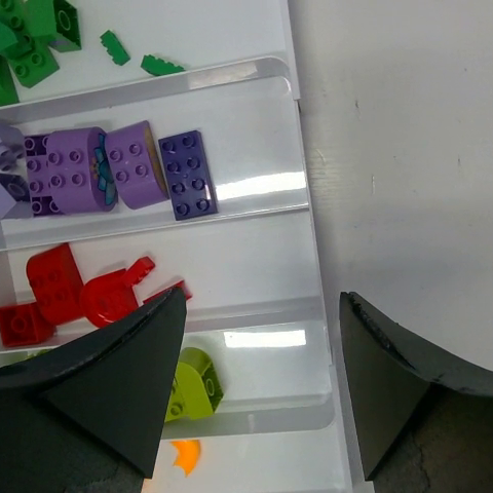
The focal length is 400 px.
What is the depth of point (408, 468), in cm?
7.3
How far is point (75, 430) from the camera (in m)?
0.072
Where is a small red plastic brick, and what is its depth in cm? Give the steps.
Pixel: (24, 328)
Endpoints: (22, 304), (29, 344)
Apparent size = √((29 - 22)² + (344 - 304)²) = 41 px
True size ≈ 3.2 cm
Depth = focal length × true size / apparent size = 400 × 3.2 / 41 = 31.2 cm
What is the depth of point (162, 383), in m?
0.123
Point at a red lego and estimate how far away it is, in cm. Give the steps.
Pixel: (53, 274)
Endpoints: (44, 252), (71, 321)
Apparent size = √((71 - 44)² + (321 - 252)²) = 74 px
True size ≈ 5.9 cm
Depth = focal length × true size / apparent size = 400 × 5.9 / 74 = 31.9 cm
